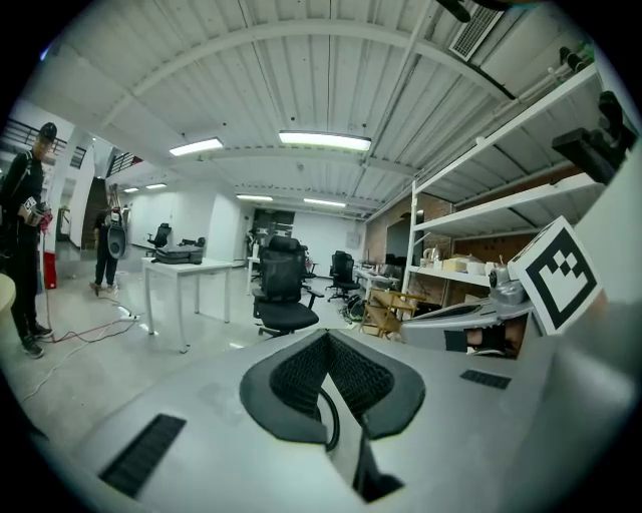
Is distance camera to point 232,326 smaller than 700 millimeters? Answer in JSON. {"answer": false}
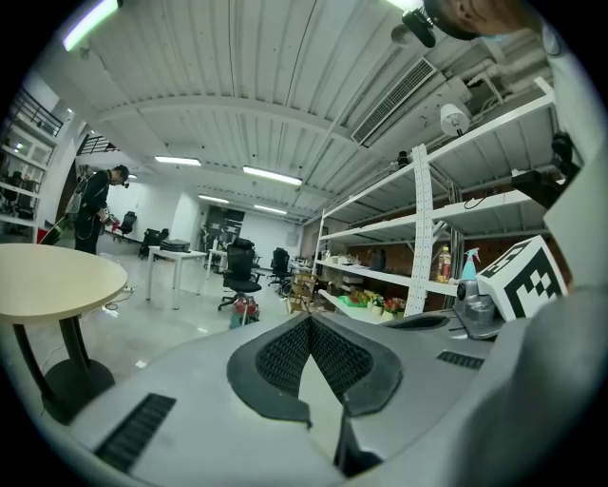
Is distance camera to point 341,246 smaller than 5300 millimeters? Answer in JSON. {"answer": true}
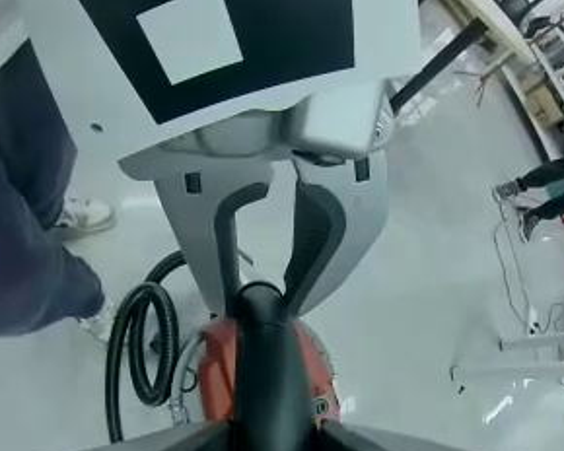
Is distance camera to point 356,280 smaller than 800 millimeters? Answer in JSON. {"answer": false}
